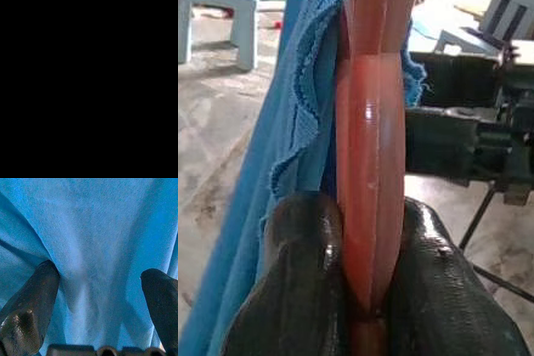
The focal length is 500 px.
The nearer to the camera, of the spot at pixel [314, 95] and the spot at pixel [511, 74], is the spot at pixel [314, 95].
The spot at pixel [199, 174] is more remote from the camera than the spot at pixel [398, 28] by 125.3 cm.
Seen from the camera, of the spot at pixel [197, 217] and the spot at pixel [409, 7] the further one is the spot at pixel [197, 217].
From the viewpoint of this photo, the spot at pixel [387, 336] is 6.8 cm away.
